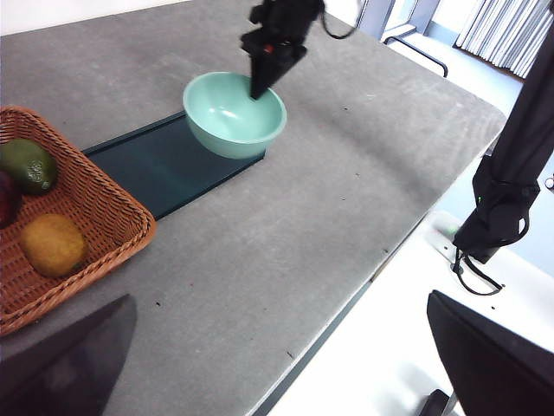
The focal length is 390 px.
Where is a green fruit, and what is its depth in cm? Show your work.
Location: (28, 165)
Edges: (7, 143), (51, 188)
Size in pixels = sqrt((51 - 7)**2 + (188 - 143)**2) = 63 px
Actual size ~ 7.4 cm
Depth = focal length * actual size / size in pixels = 390 * 7.4 / 63 = 45.8 cm
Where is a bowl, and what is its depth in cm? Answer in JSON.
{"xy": [235, 113], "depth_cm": 61.5}
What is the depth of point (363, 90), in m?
0.88
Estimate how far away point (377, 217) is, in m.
0.62
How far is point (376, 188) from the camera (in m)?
0.66
